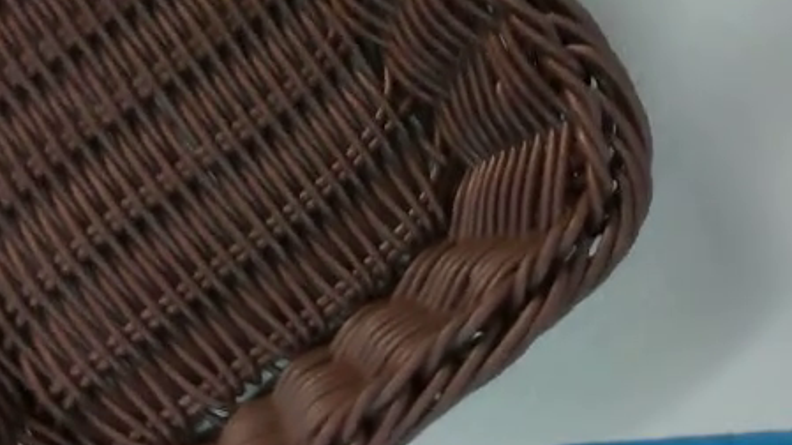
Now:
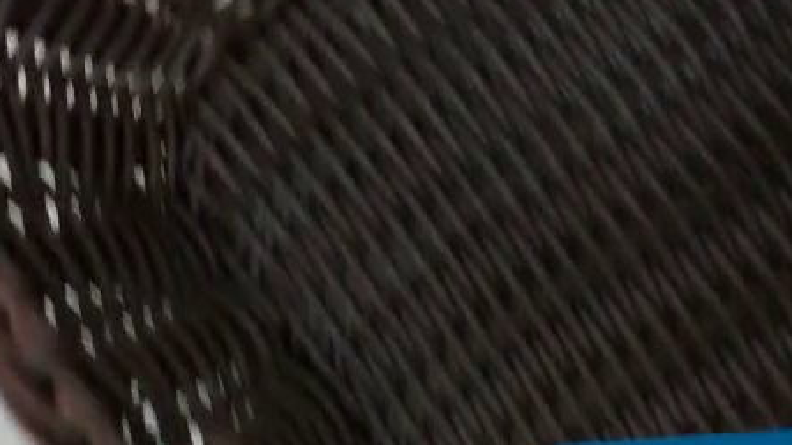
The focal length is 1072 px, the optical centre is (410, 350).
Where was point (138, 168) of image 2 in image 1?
out of view
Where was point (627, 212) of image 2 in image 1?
out of view
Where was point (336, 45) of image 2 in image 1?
out of view
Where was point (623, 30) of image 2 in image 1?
out of view
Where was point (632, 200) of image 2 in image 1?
out of view
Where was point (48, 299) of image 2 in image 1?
out of view
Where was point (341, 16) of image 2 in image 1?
out of view
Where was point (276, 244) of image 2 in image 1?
out of view
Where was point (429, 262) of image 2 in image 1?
out of view
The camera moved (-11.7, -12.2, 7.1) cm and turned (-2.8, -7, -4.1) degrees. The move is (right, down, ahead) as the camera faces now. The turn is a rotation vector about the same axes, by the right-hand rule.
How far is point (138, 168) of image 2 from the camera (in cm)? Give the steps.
Same point in image 1: out of view, so can't triangulate
Depth by eye ≈ 21.5 cm
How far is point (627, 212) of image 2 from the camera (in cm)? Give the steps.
Same point in image 1: out of view, so can't triangulate
Depth by eye ≈ 21.6 cm
